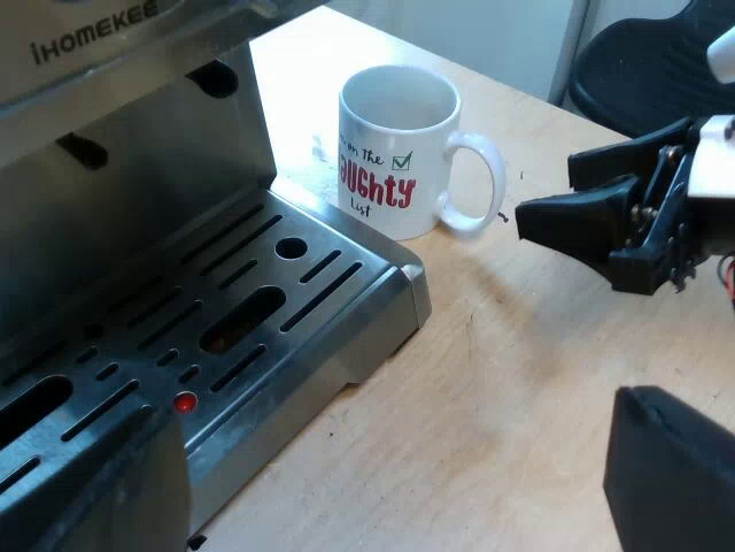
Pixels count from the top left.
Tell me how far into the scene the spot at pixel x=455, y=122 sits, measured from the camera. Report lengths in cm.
approx. 44.5 centimetres
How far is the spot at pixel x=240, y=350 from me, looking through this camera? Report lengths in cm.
approx. 35.3 centimetres
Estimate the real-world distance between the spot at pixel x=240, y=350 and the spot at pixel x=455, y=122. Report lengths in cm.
approx. 20.4 centimetres
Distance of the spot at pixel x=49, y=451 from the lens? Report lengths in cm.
approx. 31.1 centimetres
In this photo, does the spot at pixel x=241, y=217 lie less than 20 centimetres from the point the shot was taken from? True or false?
false
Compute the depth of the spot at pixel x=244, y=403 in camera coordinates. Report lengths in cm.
approx. 33.3 centimetres
